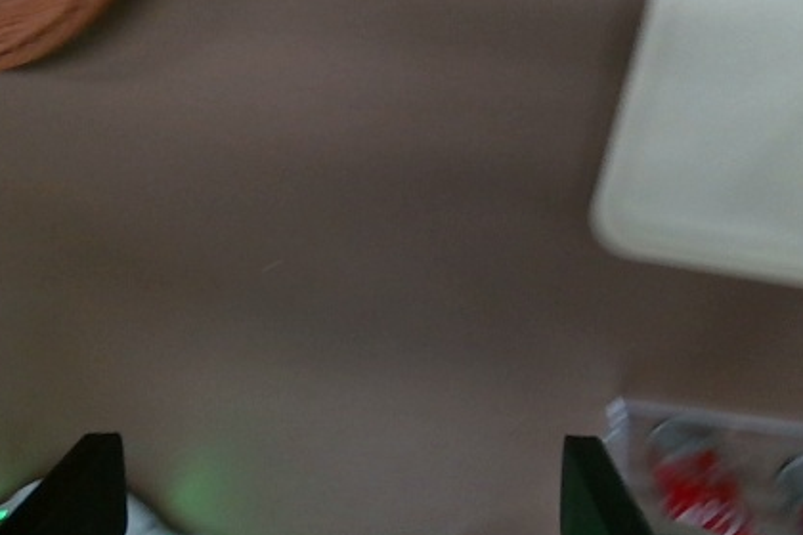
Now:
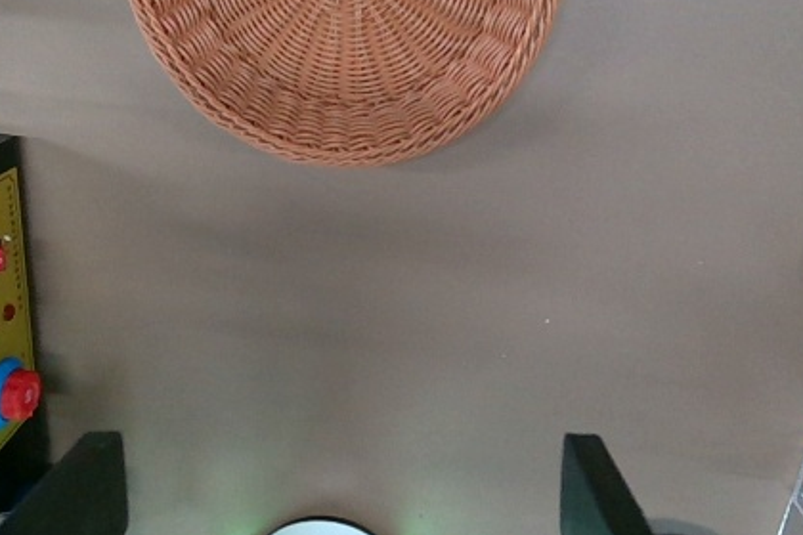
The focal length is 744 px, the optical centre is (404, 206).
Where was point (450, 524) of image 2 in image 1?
[213, 488]
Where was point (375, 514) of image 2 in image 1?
[138, 470]
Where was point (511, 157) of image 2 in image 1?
[187, 62]
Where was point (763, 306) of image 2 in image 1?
[532, 252]
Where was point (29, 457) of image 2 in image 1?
out of view
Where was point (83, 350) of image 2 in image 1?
out of view
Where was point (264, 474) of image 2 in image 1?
[4, 428]
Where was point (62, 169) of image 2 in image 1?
out of view
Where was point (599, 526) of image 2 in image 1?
on the gripper
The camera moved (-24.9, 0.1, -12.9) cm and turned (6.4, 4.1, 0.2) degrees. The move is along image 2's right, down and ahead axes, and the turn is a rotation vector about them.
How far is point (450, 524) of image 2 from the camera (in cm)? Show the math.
In image 1: (213, 488)
Lens distortion: small
With the camera's turn undone = (213, 488) rotated by (-6.4, -4.1, -0.2) degrees = (145, 596)
Parallax in x = 145 - 450 = -305 px
Pixels from centre = 145 - 404 = -259 px
Depth = (focal length * move right - pixels from centre * move ahead) / parallax = (744 * (-24.9) - (-259) * (-12.9)) / (-305) = (-18525.6 - 3341.1) / (-305) = -21866.7 / (-305) = 71.7 cm
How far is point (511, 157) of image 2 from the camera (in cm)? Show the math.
In image 1: (187, 62)
Lens distortion: small
With the camera's turn undone = (187, 62) rotated by (-6.4, -4.1, -0.2) degrees = (131, 145)
Parallax in x = 131 - 511 = -380 px
Pixels from centre = 131 - 404 = -273 px
Depth = (focal length * move right - pixels from centre * move ahead) / parallax = (744 * (-24.9) - (-273) * (-12.9)) / (-380) = (-18525.6 - 3521.7) / (-380) = -22047.3 / (-380) = 58.0 cm
